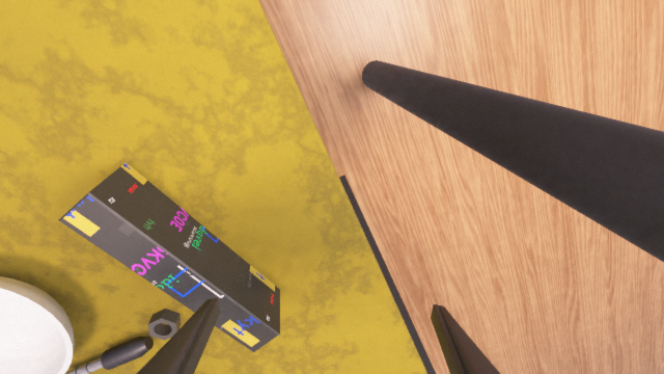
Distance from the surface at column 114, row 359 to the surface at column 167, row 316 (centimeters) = 4.3
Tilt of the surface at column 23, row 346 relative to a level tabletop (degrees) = 22
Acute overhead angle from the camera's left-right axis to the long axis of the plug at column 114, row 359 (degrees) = 22
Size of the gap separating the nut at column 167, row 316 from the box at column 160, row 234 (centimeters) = 3.9
